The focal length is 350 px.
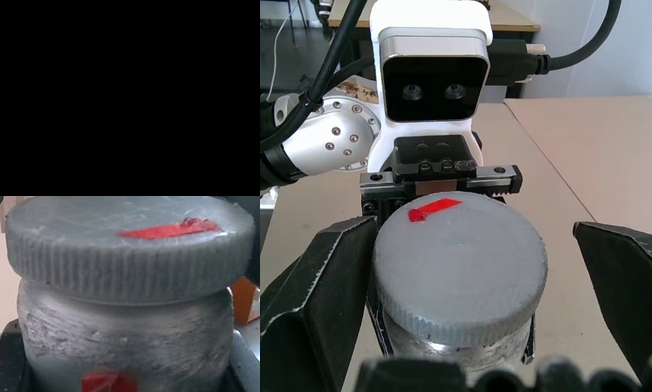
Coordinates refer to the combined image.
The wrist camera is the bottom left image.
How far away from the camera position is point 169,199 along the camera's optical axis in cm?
7.5

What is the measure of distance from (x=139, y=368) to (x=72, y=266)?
0.82 inches

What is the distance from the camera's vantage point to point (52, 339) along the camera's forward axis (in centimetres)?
6.0

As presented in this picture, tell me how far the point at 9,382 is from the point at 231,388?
0.042 meters

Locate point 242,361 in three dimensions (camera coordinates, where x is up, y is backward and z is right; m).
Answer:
(-0.014, -0.073, 0.022)

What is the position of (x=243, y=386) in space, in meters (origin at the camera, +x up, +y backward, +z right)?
(-0.017, -0.067, 0.021)

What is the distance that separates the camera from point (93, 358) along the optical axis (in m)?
0.059

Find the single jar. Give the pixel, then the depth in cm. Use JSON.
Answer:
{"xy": [123, 354], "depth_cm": 5.8}

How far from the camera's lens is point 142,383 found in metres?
0.061

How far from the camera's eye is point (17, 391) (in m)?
0.060

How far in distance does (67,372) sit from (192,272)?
2.8 cm

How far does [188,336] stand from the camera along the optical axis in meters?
0.061

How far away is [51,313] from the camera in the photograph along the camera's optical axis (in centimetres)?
5.9

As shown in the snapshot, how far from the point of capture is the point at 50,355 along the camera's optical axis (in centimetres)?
6.1
